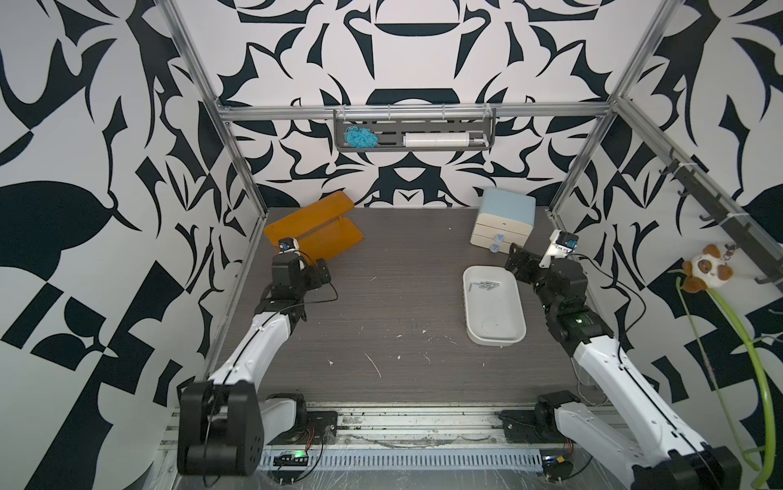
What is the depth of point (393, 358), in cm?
86.2
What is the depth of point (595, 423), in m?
0.572
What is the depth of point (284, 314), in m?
0.592
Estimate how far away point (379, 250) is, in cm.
109.7
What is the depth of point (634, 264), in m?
0.872
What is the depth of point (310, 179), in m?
1.151
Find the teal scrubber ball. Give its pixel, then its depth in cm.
(355, 135), 92.1 cm
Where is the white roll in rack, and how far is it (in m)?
(410, 139), 0.917 m
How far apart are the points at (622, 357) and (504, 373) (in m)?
0.387
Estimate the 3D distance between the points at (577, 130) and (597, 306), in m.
0.580
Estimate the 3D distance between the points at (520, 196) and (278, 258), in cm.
80.4
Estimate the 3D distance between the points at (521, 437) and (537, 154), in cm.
86.5
